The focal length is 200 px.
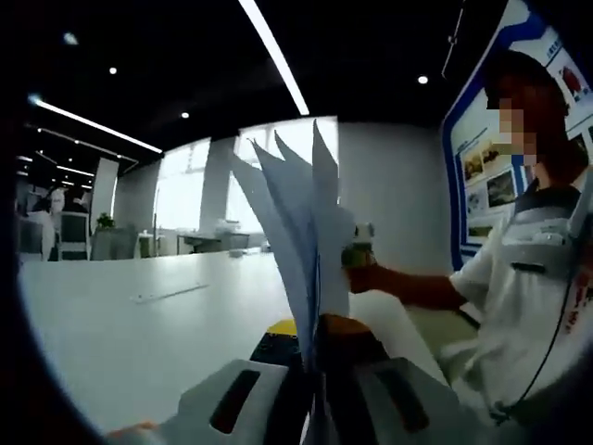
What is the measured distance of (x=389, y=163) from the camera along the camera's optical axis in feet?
8.10

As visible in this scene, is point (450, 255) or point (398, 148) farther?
point (398, 148)

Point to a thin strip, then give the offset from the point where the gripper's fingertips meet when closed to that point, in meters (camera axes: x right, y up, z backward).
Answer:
(167, 294), offset (-0.380, -0.135, -0.252)

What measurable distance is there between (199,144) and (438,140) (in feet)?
14.25

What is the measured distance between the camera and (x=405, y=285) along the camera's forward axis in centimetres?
40.8

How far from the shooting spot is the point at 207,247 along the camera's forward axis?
8.494 feet

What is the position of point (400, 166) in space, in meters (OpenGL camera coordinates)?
(1.197, 0.784, -2.431)

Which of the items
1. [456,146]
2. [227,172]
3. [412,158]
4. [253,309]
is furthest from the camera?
[227,172]

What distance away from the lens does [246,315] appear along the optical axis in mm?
356

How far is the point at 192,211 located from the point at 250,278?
3200 mm

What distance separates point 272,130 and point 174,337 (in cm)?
325.5

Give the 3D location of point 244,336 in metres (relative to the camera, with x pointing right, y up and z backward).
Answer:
(-0.115, -0.187, -0.267)

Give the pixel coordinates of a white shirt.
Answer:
(528, 306)

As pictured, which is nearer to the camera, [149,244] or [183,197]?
[149,244]

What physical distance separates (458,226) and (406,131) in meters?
1.55

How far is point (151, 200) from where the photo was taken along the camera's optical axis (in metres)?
3.48

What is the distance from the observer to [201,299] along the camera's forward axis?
1.316ft

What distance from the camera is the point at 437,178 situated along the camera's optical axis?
7.521ft

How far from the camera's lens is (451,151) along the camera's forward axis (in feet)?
6.35
